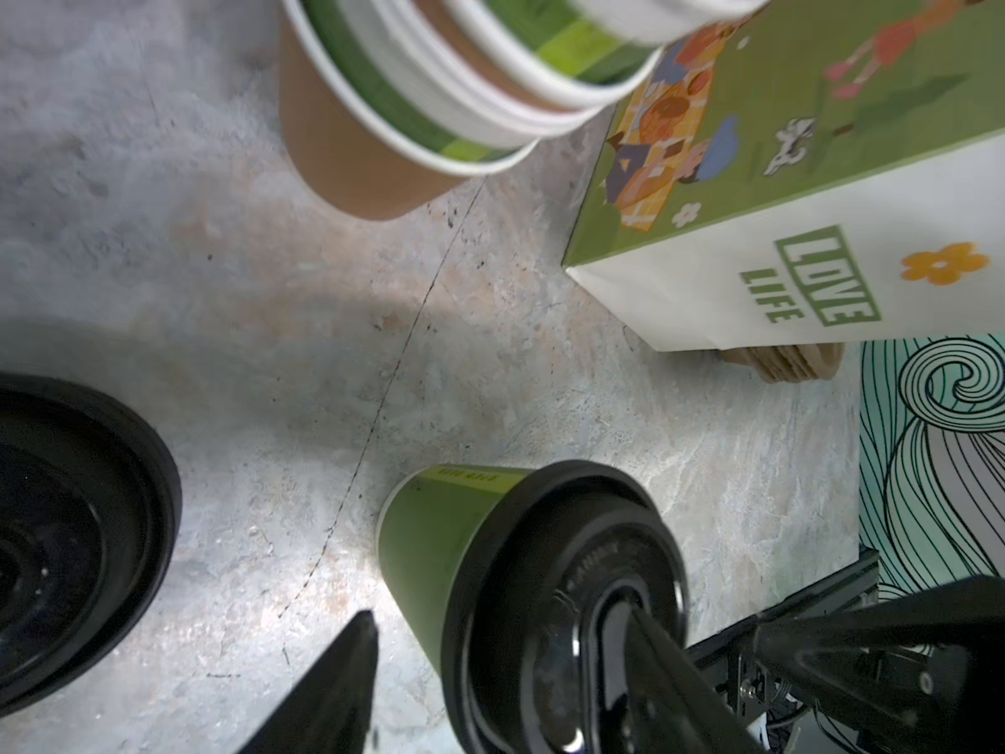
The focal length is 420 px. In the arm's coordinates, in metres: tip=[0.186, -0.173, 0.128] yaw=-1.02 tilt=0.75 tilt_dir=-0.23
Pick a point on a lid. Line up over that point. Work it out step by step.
Lid: pixel (43, 482)
Where the gripper would land: (462, 604)
Offset right in the picture ~ -0.090 m
Offset up in the picture ~ 0.029 m
Picture right, in the arm's axes = (cos(yaw), sin(yaw)) = (cos(-1.02), sin(-1.02)) = (0.523, -0.852)
Picture up, in the arm's axes = (-sin(yaw), cos(yaw)) = (0.852, 0.523)
Move = offset right * picture right + offset up * picture up = -0.090 * (0.523, -0.852) + 0.029 * (0.852, 0.523) = (-0.022, 0.092) m
New position = tip + move = (0.186, -0.173) + (-0.022, 0.092) = (0.164, -0.081) m
Distance to move = sqrt((-0.022)**2 + 0.092**2) = 0.095 m
Lined up before moving (within 0.02 m)? 0.095 >= 0.02, so no
